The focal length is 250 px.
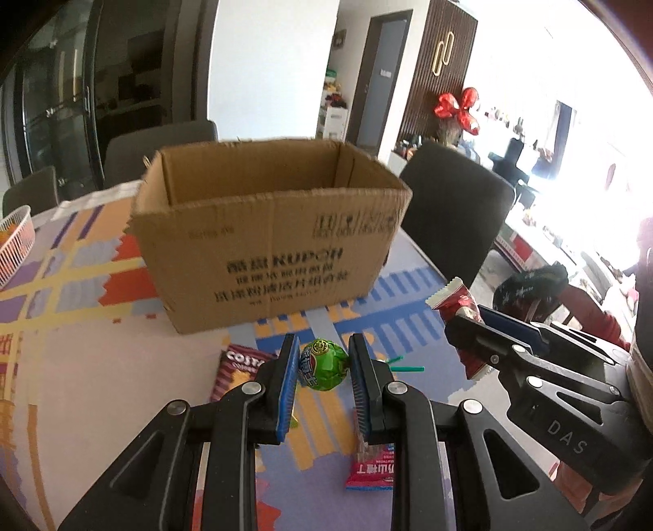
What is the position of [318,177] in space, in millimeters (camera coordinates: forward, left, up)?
(318, 7, 135)

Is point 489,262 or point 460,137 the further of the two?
point 460,137

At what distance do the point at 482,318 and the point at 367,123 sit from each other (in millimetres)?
3632

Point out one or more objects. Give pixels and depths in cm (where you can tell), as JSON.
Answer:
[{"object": "red snack pack", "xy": [455, 302], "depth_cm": 14.2}, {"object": "Costa packet", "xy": [237, 370], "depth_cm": 20.3}, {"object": "red-and-blue packet", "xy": [369, 474], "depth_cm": 15.6}, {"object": "open cardboard box", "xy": [269, 245], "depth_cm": 19.1}, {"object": "green-wrapped lollipop", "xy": [325, 364], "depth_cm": 11.4}, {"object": "patterned counter", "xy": [82, 327]}]

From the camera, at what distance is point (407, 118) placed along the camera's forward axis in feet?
6.631

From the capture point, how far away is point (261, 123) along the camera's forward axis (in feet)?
3.644

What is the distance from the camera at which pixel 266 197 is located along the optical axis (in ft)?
0.521

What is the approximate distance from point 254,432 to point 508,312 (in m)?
0.598

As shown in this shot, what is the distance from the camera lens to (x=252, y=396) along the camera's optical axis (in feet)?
0.248

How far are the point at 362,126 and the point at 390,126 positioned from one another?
999 mm

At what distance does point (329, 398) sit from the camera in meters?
0.216

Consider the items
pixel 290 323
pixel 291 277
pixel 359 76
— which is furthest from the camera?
pixel 359 76

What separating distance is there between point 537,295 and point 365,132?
342.0cm

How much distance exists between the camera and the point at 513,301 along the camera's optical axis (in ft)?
1.487

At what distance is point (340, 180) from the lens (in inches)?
12.51

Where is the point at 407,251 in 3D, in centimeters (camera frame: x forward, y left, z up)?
(39.7, -13.9, 4.3)

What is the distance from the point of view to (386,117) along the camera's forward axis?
2.233 m

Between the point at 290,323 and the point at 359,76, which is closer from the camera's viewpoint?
the point at 290,323
